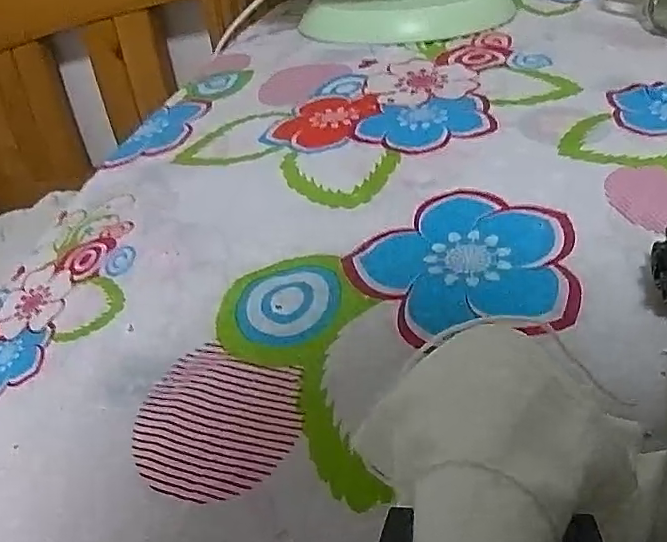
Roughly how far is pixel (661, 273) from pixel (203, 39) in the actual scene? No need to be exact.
23 inches
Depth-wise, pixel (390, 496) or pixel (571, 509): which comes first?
pixel (571, 509)
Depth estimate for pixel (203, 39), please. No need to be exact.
26 inches
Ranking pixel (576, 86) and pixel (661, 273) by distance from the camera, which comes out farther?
pixel (576, 86)
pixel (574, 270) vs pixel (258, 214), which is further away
pixel (258, 214)
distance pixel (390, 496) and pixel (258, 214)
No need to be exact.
6 inches
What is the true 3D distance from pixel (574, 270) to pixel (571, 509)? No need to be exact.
5 inches
